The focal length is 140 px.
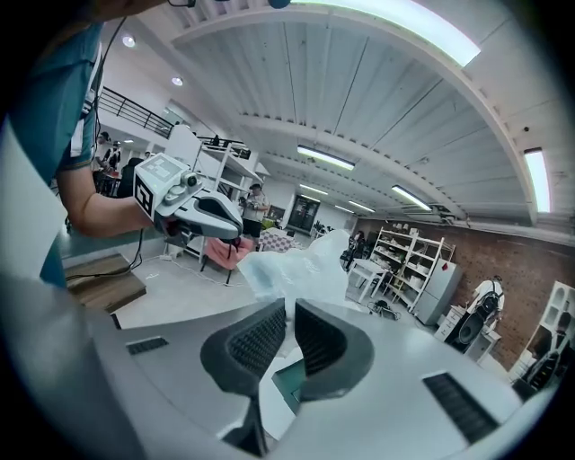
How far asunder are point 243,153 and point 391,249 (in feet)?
31.188

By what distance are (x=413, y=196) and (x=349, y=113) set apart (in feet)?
8.400

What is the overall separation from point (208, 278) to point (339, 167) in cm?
465.3

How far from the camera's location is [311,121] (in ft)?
7.753

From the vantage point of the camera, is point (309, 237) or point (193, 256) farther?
point (309, 237)

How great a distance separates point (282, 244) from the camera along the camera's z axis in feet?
10.151

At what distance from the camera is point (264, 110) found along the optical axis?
2359mm

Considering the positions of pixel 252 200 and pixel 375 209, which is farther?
pixel 375 209

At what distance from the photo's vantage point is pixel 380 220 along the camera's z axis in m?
6.073

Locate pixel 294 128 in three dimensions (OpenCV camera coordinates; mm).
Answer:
(111, -2298, 2648)

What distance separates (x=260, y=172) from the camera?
250.88 inches

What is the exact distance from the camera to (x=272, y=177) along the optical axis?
6.372m

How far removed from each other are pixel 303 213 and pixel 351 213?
2395 mm

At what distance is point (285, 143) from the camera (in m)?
3.680

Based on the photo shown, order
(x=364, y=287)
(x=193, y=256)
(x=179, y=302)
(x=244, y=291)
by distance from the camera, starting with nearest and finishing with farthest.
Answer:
(x=179, y=302) < (x=244, y=291) < (x=193, y=256) < (x=364, y=287)

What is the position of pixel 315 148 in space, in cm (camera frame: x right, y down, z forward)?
(72.3, -221.9, 335.9)

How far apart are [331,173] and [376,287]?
4.090 metres

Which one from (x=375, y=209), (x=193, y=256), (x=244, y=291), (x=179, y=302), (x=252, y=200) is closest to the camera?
(x=179, y=302)

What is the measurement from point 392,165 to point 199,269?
4580 millimetres

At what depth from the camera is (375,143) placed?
7.264ft

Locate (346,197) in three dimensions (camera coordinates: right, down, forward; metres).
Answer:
(2.668, -1.531, 6.001)

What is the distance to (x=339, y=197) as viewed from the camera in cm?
605.2
